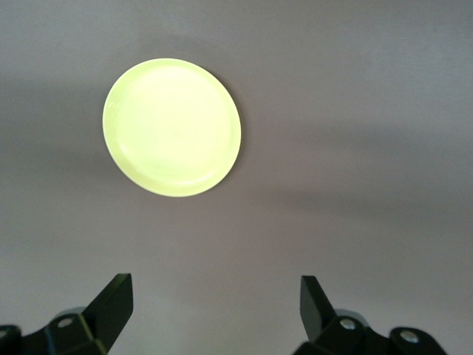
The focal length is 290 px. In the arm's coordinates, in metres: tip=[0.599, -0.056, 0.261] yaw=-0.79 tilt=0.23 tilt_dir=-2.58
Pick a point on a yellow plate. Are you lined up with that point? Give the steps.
Yellow plate: at (173, 129)
Where the gripper would land: (238, 159)
Gap right in the image: about -0.089 m
Gap up in the image: about 0.044 m
Image right, in the arm's axes = (cos(yaw), sin(yaw)) = (cos(-0.79), sin(-0.79)) = (0.704, -0.710)
Image up, in the arm's axes = (-sin(yaw), cos(yaw)) = (0.710, 0.704)
Move = gap right * image right + gap up * image up = -0.089 * (0.704, -0.710) + 0.044 * (0.710, 0.704) = (-0.031, 0.094) m
New position = tip + move = (0.599, -0.056) + (-0.031, 0.094) = (0.568, 0.038) m
Length of the move = sqrt((-0.031)^2 + 0.094^2) = 0.099 m
Lined up (within 0.02 m)? 0.099 >= 0.02, so no
